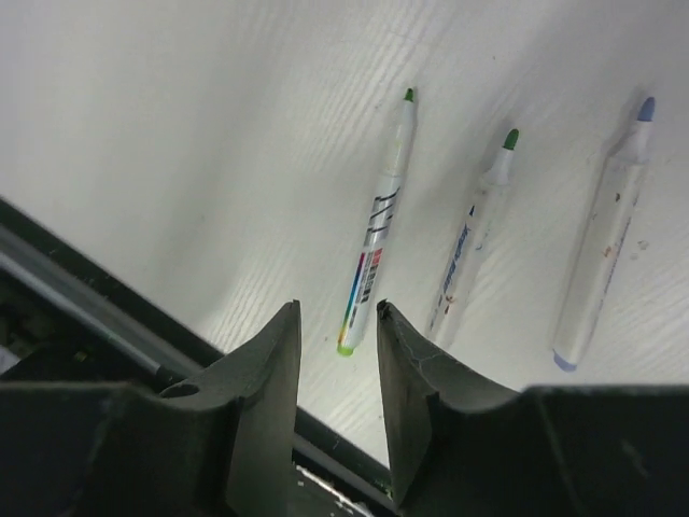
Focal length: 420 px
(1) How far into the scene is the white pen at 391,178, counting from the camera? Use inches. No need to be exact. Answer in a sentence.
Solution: That's 7 in.
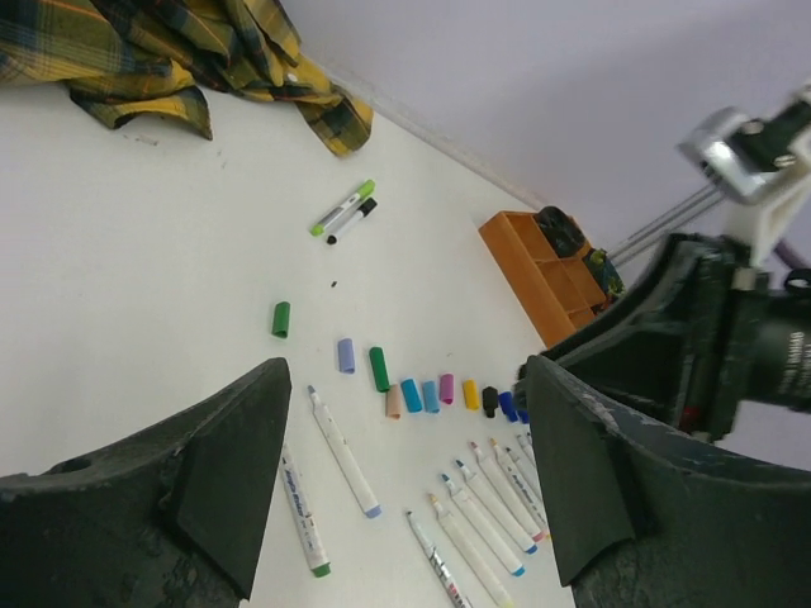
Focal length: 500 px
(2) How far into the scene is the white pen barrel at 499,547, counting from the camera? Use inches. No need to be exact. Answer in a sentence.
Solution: That's 17 in.
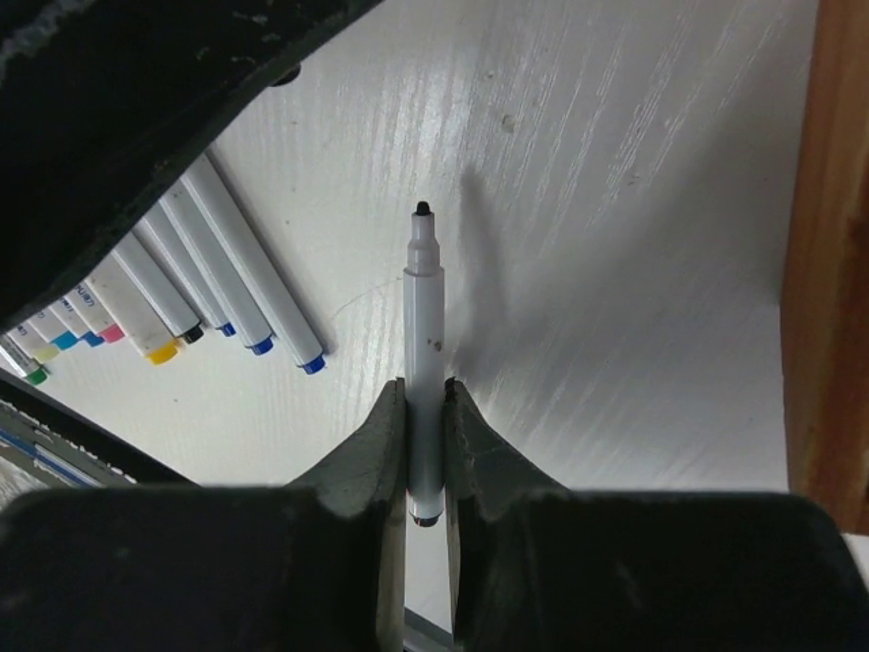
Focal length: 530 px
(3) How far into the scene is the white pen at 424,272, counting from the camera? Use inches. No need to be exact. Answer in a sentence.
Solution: That's 4 in.
